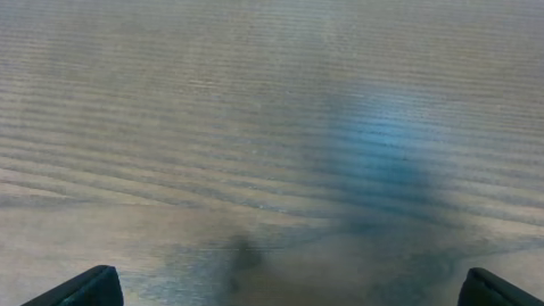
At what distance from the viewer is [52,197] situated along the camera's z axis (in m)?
0.198

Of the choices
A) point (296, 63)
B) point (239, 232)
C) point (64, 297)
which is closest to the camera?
point (64, 297)

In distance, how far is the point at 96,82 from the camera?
233 millimetres

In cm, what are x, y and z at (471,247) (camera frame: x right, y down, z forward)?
(9.7, 4.6, 17.5)

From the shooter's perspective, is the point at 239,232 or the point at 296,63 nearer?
the point at 239,232

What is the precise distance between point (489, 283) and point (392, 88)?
0.522 feet

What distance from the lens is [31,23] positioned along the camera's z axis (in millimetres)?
260

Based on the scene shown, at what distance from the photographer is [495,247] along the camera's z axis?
17.4cm

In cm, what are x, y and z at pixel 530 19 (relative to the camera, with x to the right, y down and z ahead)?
(17.7, -9.1, 24.3)

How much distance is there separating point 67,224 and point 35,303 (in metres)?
0.131

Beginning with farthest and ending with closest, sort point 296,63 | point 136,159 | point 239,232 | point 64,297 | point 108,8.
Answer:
point 108,8 > point 296,63 > point 136,159 > point 239,232 > point 64,297

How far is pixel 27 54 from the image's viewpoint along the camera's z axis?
0.809ft

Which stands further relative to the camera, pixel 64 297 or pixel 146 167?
pixel 146 167

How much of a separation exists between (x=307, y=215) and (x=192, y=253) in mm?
59

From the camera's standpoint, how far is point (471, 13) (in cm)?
24.8

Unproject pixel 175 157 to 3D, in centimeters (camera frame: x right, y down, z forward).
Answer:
(-5.3, 0.3, 20.5)

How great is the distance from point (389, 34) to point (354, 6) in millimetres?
34

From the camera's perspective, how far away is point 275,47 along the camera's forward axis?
0.240 meters

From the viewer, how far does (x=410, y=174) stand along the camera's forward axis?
19.4 cm

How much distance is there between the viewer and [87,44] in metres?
0.248

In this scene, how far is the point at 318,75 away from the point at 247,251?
4.51 inches

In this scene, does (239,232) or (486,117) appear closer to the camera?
(239,232)

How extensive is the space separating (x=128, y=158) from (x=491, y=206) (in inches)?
7.65
